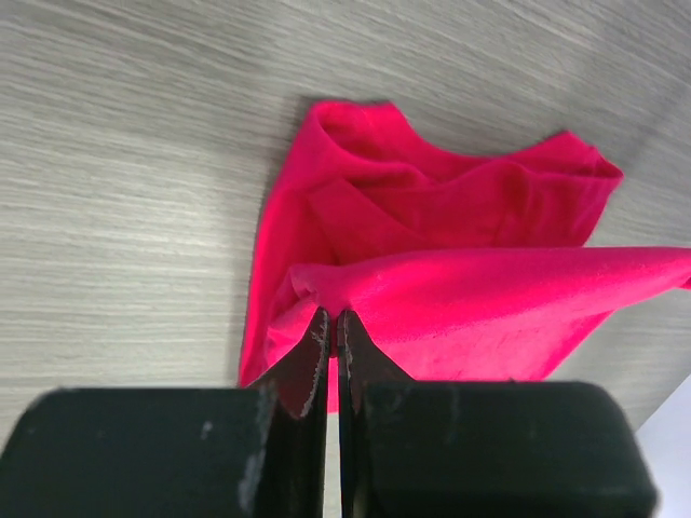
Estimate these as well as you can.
The estimated depth of pixel (662,363) from the camera is 54.6 centimeters.
The scene depth at pixel (579,492) is 2.9 centimeters.
The photo places pixel (270,55) at a depth of 19.0 centimeters.
